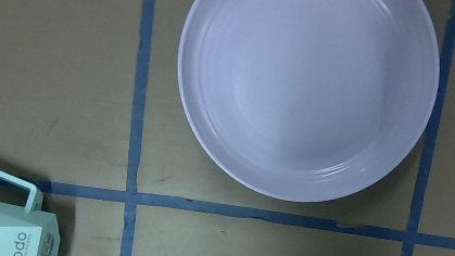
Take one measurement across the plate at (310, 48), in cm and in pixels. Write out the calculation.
Real size ~ 20.0 cm
Edges: (178, 70), (438, 70)
Size in pixels = 438 - 178 = 260 px
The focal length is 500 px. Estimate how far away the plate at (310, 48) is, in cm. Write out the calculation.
Distance from the camera = focal length * real size / size in pixels = 500 * 20.0 / 260 = 38.5 cm
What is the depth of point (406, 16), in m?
0.387
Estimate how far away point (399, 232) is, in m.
0.435
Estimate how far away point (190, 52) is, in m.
0.391
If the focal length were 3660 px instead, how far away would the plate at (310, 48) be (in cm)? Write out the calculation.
Distance from the camera = focal length * real size / size in pixels = 3660 * 20.0 / 260 = 281.5 cm
